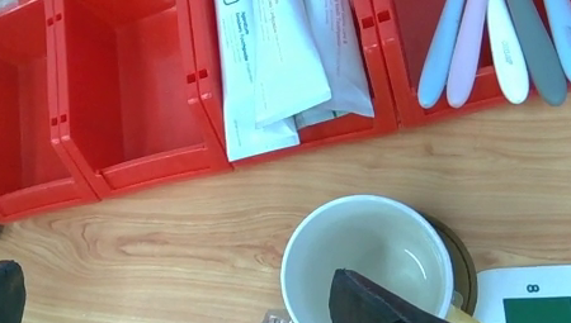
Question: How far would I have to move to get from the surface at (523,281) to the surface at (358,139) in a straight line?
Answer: 14.3cm

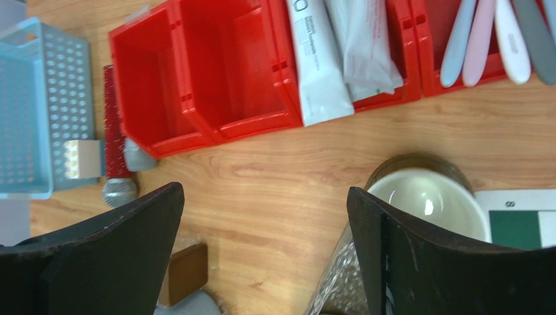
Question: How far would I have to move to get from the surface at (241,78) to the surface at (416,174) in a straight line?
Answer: 27.0cm

